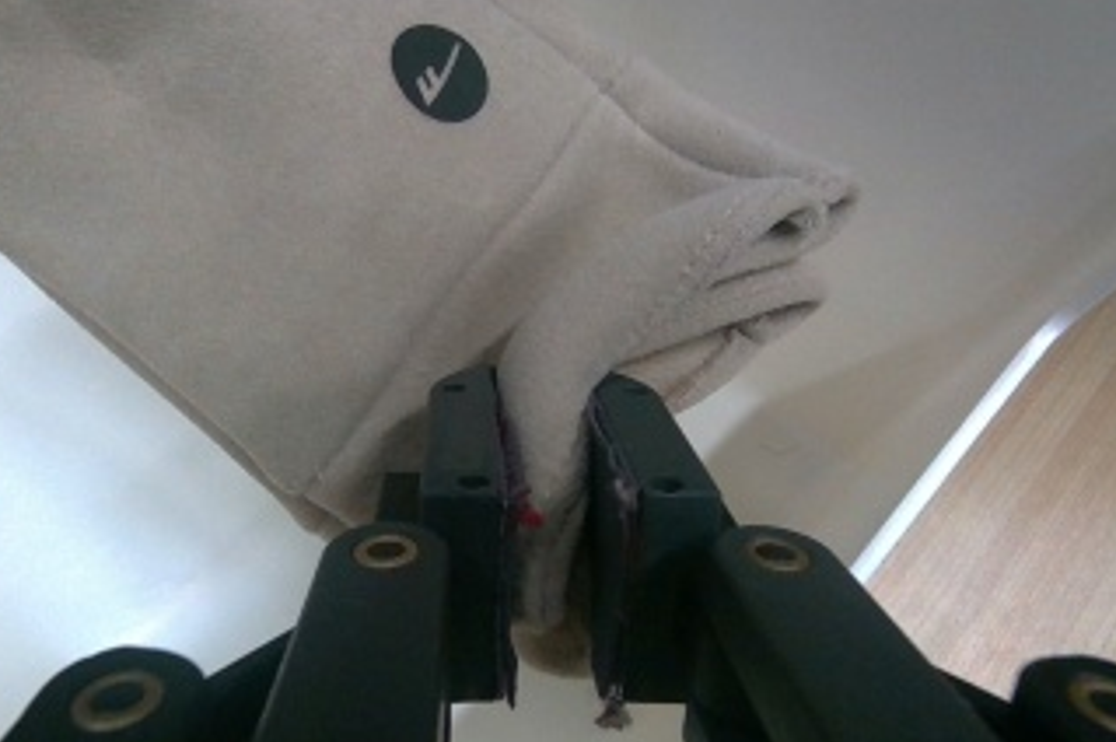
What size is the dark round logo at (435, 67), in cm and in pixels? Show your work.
Physical span ≈ 2.0 cm
Endpoints: (402, 34), (479, 111)
Span in pixels = sqrt((479 - 402)^2 + (111 - 34)^2) = 109 px
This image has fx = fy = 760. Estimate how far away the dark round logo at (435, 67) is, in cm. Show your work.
Distance from the camera = focal length * physical span / span in pixels = 760 * 2.0 / 109 = 13.9 cm
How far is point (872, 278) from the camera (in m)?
0.23
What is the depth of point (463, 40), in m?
0.14
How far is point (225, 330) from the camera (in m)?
0.13
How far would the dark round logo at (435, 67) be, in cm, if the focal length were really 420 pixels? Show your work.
Distance from the camera = focal length * physical span / span in pixels = 420 * 2.0 / 109 = 7.7 cm
